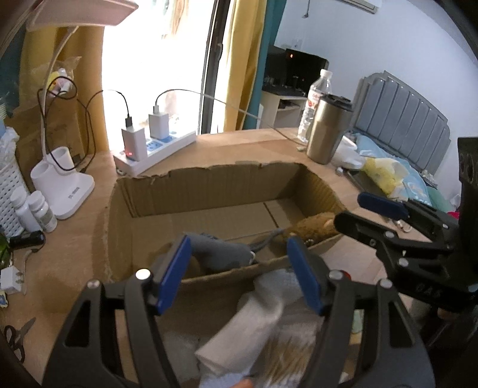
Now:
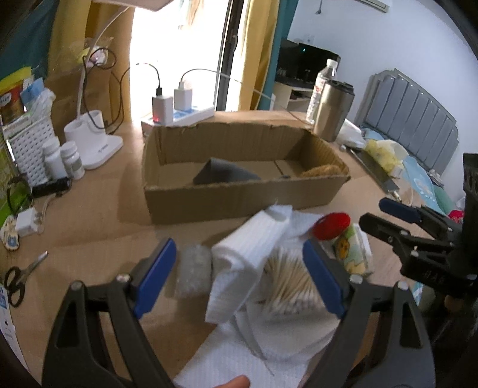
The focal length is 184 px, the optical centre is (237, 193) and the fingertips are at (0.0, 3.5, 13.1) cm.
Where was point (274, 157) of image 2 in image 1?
[264, 198]
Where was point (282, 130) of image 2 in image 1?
[273, 168]
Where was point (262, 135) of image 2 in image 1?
[250, 177]
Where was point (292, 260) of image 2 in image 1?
[284, 341]
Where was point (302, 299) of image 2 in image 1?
[294, 379]
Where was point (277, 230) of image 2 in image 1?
[268, 329]
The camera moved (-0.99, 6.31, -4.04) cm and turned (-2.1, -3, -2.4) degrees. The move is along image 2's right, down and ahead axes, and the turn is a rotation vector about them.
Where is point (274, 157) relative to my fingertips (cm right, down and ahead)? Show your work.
In image 1: (264, 198)
Lens distortion: small
Corrected for the turn = (264, 198) rotated by (2.1, 3, 2.4) degrees = (274, 193)
Disparity in y = 193 - 157 = 36 px
Pixels from centre = 193 - 193 = 0 px
Depth = (focal length * move down - pixels from centre * move ahead) / disparity = (184 * 6.31 - 0 * (-4.04)) / 36 = (1161.04 - 0) / 36 = 1161.04 / 36 = 32.3 cm
Right of the camera ≈ 6.7 cm
Down from the camera ≈ -6.5 cm
Offset = (right, down, depth) - fingertips = (6.7, -6.5, 32.3) - (0.0, 3.5, 13.1) = (6.7, -10.0, 19.2) cm
Would closing now pinch that exact spot? no
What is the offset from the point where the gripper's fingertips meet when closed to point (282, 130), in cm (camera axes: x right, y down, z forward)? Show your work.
In image 1: (273, 168)
Lens distortion: too large to triangulate
Estimated depth ≈ 28.7 cm
Right of the camera ≈ 7.5 cm
Down from the camera ≈ -10.4 cm
Offset = (right, down, depth) - fingertips = (7.5, -10.4, 28.7) - (0.0, 3.5, 13.1) = (7.5, -13.9, 15.6) cm
Would closing now pinch that exact spot? no
